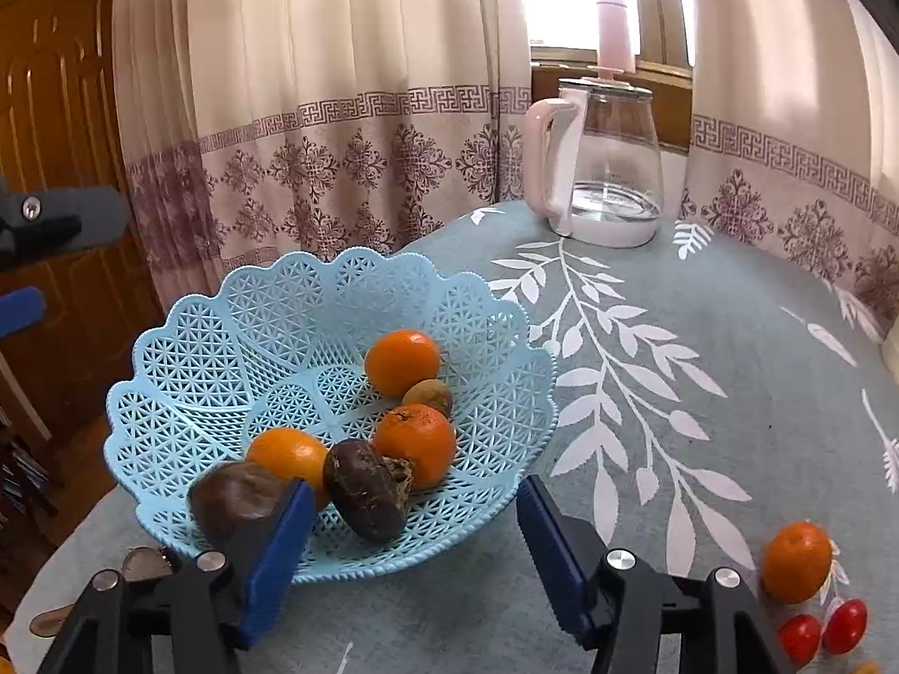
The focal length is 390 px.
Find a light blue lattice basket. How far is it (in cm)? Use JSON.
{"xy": [257, 356], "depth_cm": 23.5}
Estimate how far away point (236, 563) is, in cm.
7.4
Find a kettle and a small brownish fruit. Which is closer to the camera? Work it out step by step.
Kettle: at (592, 153), depth ≈ 34.9 cm
Small brownish fruit: at (433, 394), depth ≈ 19.7 cm
Depths: 19.7 < 34.9
Closer: small brownish fruit
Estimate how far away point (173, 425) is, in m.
0.18
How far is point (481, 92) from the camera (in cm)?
48.9
